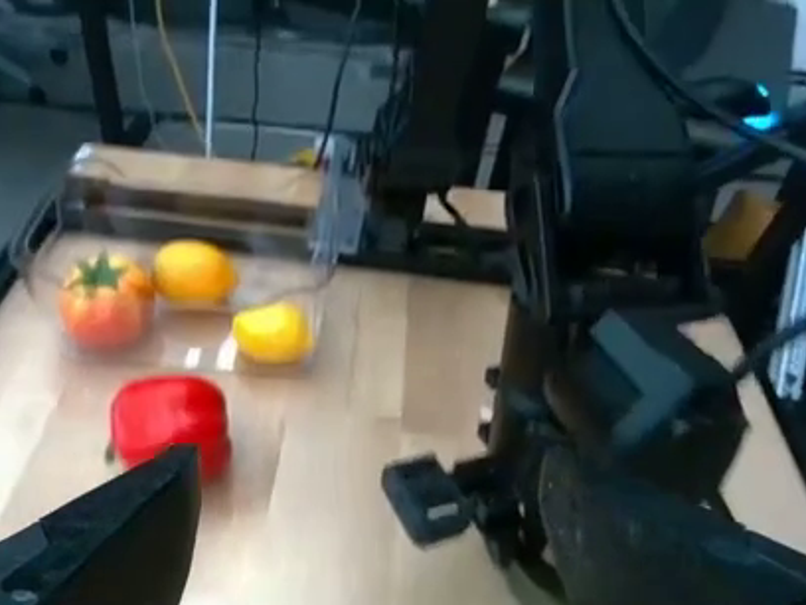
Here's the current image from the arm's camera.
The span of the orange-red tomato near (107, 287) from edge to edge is 7.4cm.
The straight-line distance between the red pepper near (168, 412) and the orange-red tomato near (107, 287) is 15.1cm.
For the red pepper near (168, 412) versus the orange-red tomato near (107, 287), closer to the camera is the red pepper.
